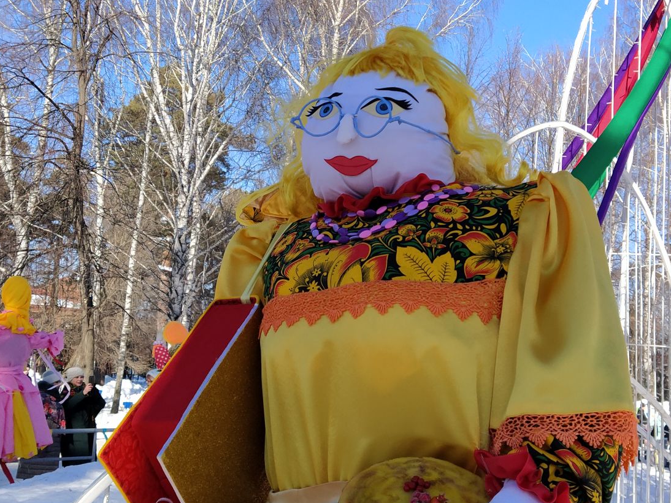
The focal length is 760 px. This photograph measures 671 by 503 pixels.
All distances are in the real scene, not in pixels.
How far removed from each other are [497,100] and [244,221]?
13.4 meters

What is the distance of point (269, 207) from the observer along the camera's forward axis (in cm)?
214

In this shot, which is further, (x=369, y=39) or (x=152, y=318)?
(x=152, y=318)

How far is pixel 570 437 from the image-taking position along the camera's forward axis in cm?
130

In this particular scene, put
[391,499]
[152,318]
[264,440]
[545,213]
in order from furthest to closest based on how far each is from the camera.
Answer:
1. [152,318]
2. [264,440]
3. [545,213]
4. [391,499]

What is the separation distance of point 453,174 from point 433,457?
0.76 m

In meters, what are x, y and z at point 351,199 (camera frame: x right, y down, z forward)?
(0.04, -0.12, 1.82)

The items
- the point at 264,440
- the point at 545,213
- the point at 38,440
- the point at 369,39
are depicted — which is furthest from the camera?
the point at 369,39

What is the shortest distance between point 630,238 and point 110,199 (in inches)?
470

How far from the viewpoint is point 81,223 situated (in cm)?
1043

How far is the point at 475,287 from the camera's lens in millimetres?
1529

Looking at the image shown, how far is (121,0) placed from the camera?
47.8 feet

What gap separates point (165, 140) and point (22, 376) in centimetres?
795

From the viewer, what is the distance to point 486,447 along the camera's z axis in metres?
1.48

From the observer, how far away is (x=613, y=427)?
1.32 m

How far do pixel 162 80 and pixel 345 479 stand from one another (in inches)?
577

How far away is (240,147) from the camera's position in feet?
50.3

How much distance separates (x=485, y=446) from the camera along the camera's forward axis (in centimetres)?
148

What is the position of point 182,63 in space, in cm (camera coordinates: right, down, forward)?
(-283, -349, 1415)

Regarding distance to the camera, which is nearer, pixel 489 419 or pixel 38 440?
pixel 489 419

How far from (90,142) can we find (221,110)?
249 cm

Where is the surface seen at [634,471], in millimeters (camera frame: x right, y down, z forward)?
(2397, 1760, 6093)

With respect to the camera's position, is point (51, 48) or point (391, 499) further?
point (51, 48)
